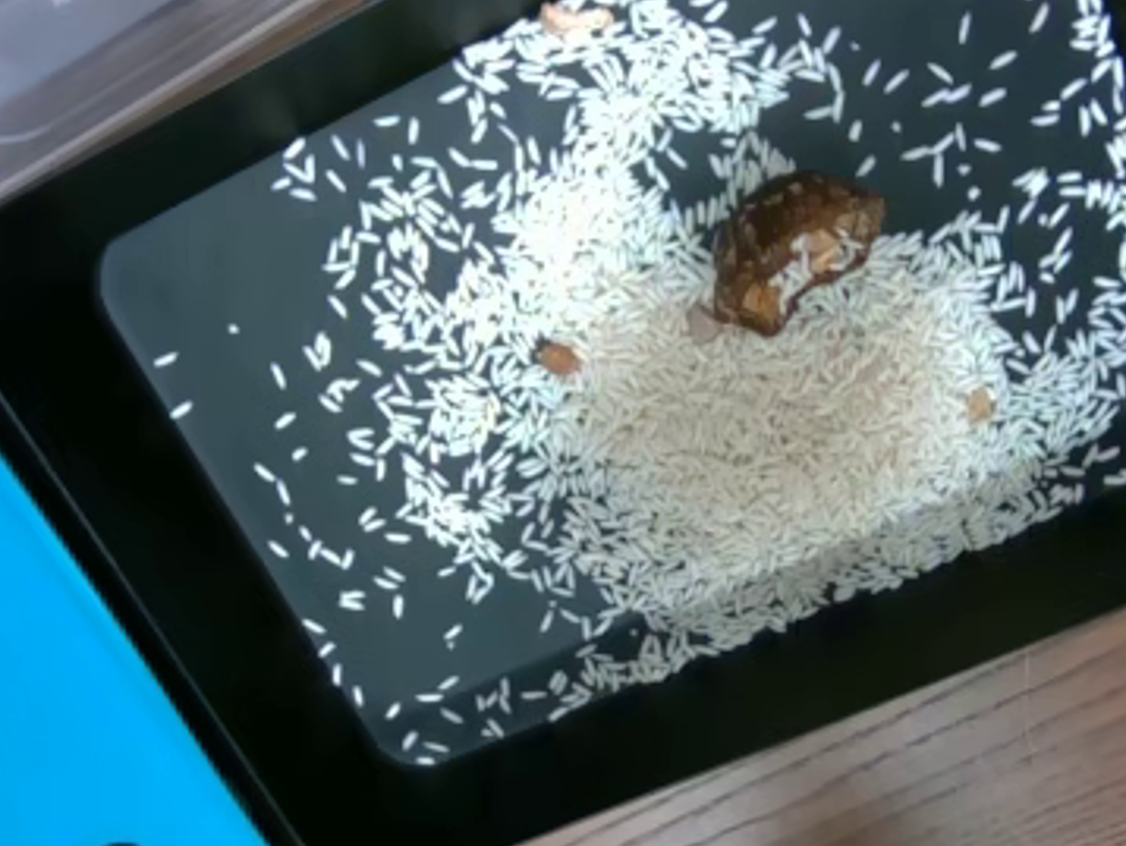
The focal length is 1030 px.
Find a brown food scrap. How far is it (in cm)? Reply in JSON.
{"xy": [813, 215], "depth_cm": 22.6}
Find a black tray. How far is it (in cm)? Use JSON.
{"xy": [391, 819], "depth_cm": 28.6}
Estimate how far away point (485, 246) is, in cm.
25.0
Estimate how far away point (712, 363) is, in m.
0.26
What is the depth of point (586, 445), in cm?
26.6
